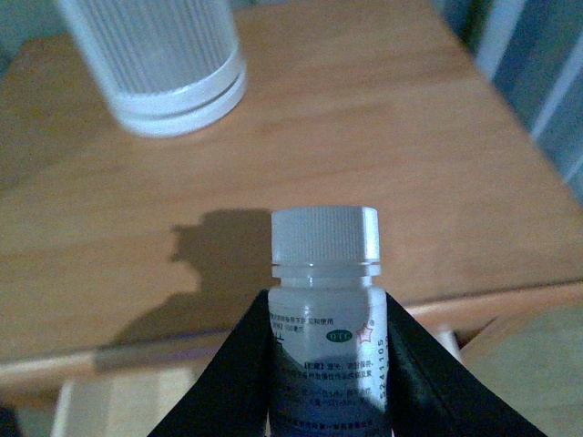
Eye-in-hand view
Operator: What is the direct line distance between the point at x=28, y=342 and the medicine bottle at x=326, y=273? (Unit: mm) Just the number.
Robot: 217
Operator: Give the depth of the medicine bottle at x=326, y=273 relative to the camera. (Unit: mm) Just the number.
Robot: 81
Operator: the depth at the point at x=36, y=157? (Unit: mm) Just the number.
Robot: 306
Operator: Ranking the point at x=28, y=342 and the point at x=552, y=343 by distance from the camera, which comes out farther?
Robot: point at x=552, y=343
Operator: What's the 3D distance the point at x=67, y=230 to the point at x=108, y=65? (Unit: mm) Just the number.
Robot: 124
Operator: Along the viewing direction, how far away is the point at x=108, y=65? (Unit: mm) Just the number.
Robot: 264
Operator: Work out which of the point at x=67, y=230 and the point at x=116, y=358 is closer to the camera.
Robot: point at x=116, y=358
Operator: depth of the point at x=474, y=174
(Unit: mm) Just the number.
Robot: 253
